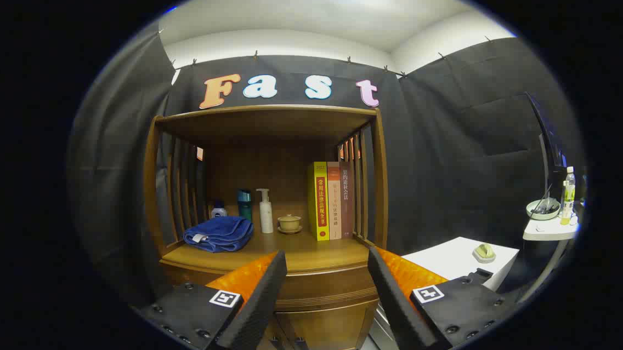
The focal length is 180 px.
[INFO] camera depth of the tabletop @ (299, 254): 45.7 cm.
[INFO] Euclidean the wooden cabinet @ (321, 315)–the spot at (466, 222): 120.0 cm.
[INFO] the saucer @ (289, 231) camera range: 66.9 cm.
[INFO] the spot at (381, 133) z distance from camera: 42.4 cm.
